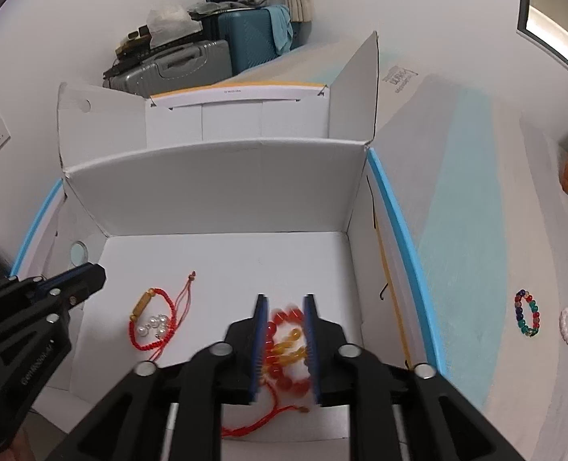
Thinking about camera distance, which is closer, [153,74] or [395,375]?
[395,375]

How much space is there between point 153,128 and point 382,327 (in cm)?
47.7

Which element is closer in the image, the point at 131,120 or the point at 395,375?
the point at 395,375

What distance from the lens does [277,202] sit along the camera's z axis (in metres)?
0.250

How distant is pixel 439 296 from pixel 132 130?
1.687ft

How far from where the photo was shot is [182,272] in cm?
25.5

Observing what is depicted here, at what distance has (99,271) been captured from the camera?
0.445 ft

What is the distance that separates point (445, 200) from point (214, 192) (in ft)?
1.095

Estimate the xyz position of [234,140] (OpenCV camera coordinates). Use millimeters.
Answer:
(-42, -77, 198)

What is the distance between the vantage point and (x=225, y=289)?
24.3 centimetres

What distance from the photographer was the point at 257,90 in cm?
38.1

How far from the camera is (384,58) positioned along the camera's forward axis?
82.1cm

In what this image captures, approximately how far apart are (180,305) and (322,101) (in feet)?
1.255

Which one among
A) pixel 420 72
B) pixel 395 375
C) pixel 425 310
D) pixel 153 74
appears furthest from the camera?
pixel 420 72

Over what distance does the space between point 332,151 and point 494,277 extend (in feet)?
0.886

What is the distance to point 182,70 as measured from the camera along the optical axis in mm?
648

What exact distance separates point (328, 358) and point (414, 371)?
0.028 m

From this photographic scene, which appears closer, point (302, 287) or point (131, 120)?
point (302, 287)

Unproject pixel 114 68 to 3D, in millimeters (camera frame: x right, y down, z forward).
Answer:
(-559, -545, 544)

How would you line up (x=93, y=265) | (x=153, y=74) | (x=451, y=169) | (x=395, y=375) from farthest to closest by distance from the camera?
1. (x=153, y=74)
2. (x=451, y=169)
3. (x=93, y=265)
4. (x=395, y=375)

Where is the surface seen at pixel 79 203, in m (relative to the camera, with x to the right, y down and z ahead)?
(-0.253, -0.037, 0.229)

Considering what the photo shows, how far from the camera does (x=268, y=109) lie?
0.393 m

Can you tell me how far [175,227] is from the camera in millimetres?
278
